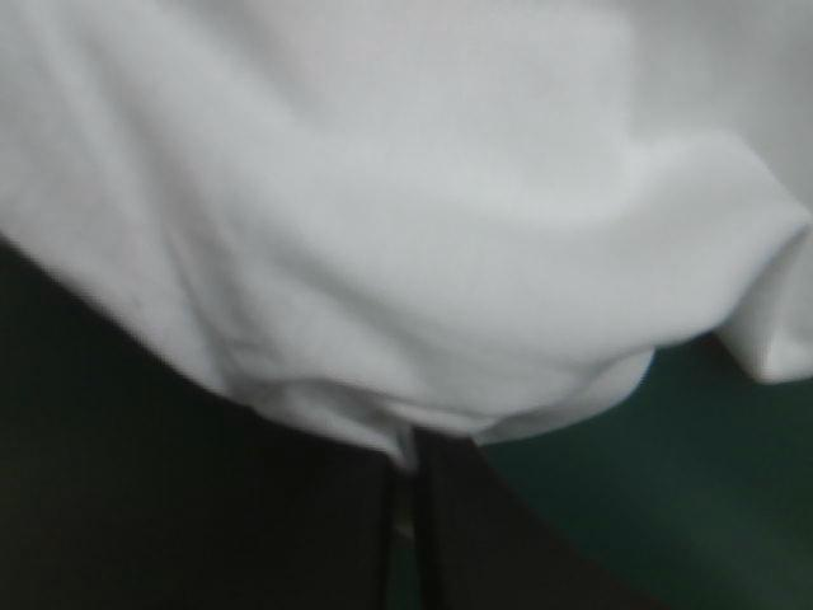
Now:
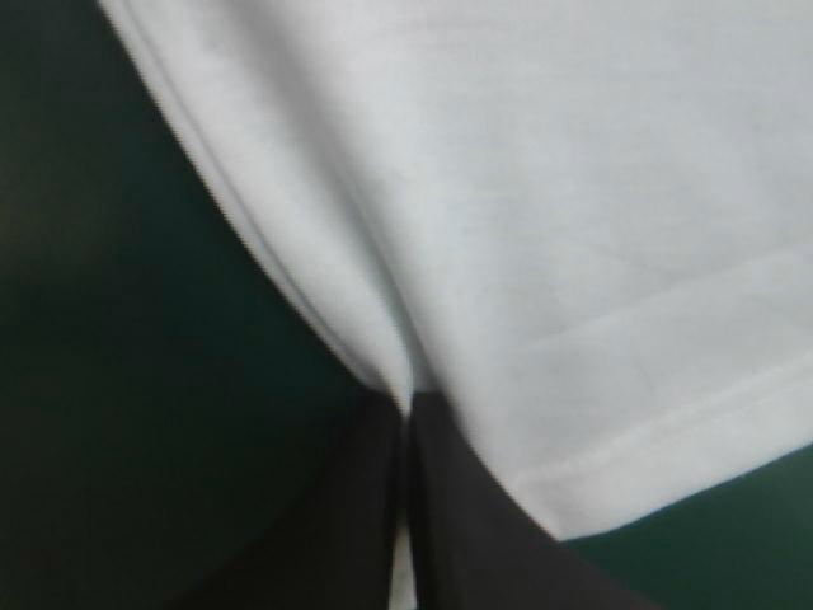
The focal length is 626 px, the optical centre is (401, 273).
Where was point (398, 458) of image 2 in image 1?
on the gripper
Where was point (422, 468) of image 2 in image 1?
on the gripper
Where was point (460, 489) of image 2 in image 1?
on the gripper
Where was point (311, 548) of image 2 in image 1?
on the gripper
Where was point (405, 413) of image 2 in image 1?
on the gripper
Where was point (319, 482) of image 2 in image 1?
on the gripper
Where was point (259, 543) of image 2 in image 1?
on the gripper
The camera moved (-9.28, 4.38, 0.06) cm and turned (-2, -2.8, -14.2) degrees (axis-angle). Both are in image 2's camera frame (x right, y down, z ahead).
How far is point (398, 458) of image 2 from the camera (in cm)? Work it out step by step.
In image 1: it moves with the camera, so can't triangulate
Depth ~ 10.5 cm
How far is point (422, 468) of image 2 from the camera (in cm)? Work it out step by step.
In image 1: it moves with the camera, so can't triangulate
Depth ~ 9.0 cm
